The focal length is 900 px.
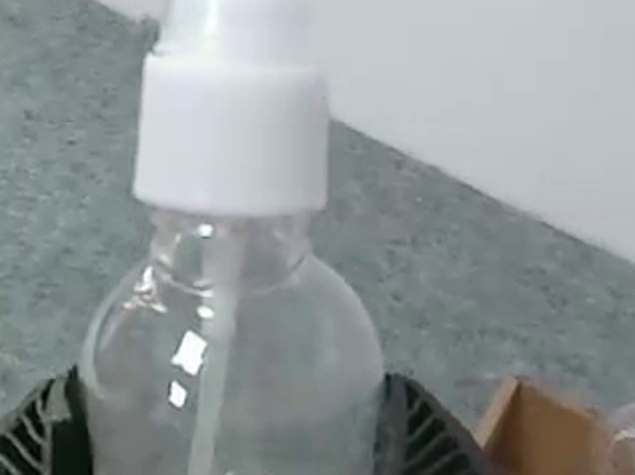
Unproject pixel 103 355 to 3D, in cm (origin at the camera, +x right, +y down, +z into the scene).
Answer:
(-3.1, 1.7, 12.9)

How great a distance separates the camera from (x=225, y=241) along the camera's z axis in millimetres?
118

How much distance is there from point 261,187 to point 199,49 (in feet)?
0.062

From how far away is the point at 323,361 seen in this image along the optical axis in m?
0.128

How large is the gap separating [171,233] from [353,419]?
0.038 metres

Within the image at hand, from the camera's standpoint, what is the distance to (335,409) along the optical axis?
0.423 feet

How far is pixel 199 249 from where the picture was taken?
0.119 m

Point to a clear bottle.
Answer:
(235,397)

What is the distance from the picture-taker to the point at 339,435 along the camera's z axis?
0.425ft

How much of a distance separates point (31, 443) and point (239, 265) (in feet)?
0.117

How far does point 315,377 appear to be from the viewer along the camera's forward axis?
127 millimetres

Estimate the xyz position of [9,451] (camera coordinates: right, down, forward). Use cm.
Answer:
(-3.9, 2.7, 11.4)

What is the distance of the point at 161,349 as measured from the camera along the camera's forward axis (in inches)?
4.89

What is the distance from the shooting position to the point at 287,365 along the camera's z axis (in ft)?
0.410

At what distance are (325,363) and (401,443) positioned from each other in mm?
16
